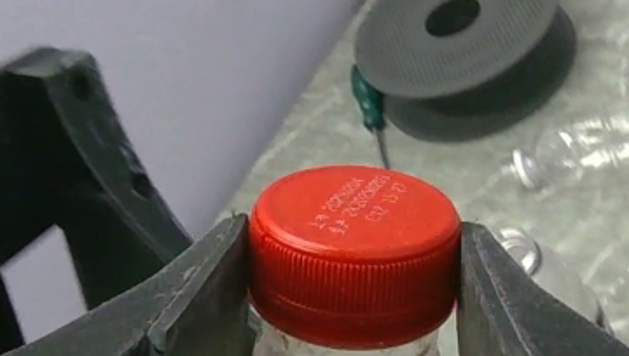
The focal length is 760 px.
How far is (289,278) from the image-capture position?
0.13m

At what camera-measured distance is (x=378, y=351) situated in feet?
0.44

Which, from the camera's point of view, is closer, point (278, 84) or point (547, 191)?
point (547, 191)

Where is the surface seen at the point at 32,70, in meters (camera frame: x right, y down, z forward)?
(-0.074, -0.029, 0.207)

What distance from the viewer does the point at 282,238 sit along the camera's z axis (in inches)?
5.20

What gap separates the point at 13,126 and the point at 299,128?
596mm

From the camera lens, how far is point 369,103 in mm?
740

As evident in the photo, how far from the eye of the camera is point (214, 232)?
0.448 feet

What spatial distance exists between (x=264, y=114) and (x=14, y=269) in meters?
0.30

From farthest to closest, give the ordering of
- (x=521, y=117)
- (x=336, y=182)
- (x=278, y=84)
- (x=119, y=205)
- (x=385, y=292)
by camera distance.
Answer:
(x=278, y=84)
(x=521, y=117)
(x=119, y=205)
(x=336, y=182)
(x=385, y=292)

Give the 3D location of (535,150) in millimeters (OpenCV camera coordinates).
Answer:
(187, -23, 626)

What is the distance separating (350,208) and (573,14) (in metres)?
0.64

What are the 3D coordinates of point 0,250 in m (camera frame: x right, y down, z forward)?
(-0.082, 0.019, 0.209)

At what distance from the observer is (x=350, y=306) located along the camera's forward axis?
130mm

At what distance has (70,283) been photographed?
69.0cm

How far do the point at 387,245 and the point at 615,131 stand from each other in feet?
1.73

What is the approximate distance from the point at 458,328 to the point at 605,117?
20.99 inches

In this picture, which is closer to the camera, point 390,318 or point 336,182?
point 390,318

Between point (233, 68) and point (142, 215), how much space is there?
58.8 cm

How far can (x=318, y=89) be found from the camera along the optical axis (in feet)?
2.70

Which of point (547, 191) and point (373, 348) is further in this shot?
point (547, 191)

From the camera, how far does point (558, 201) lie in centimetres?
59.0

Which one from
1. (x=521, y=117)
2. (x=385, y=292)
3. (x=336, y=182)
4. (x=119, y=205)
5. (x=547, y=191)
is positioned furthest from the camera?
(x=521, y=117)
